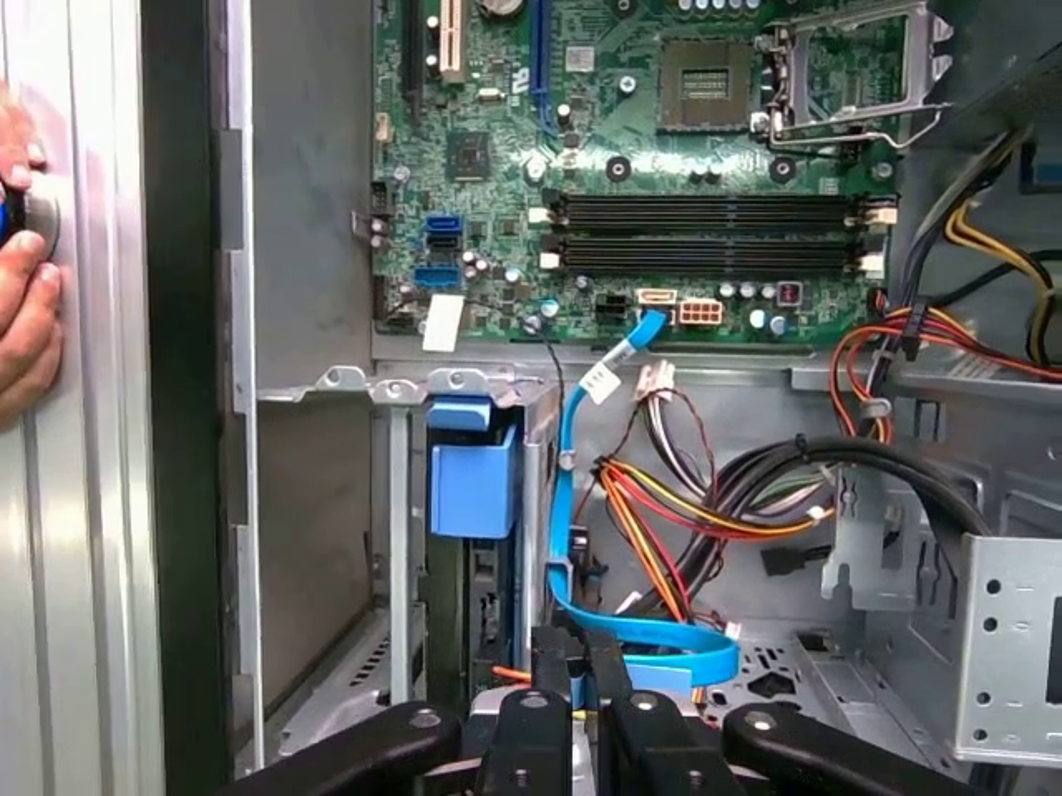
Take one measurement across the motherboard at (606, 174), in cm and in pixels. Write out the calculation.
Real size ≈ 24.0 cm
Endpoints: (374, 174), (893, 174)
Size in the image = 893 - 374 = 519 px
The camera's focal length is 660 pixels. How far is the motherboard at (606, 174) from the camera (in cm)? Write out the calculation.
Distance from the camera = focal length × real size / size in the image = 660 × 24.0 / 519 = 30.5 cm
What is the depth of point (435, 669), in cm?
19.4
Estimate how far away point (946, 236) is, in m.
0.272
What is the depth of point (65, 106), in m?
0.354
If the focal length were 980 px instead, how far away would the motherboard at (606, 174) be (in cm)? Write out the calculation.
Distance from the camera = focal length × real size / size in the image = 980 × 24.0 / 519 = 45.3 cm
